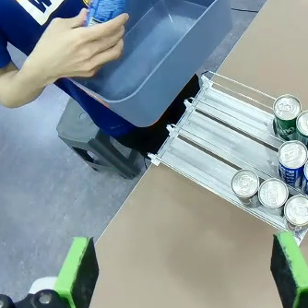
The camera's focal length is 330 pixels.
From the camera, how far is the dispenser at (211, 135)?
747 mm
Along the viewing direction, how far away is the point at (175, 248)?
693 mm
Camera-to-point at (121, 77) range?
607 mm
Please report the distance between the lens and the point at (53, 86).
2314 mm
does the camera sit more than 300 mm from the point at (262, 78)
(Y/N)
Y
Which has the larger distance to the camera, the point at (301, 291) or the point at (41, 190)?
The point at (41, 190)
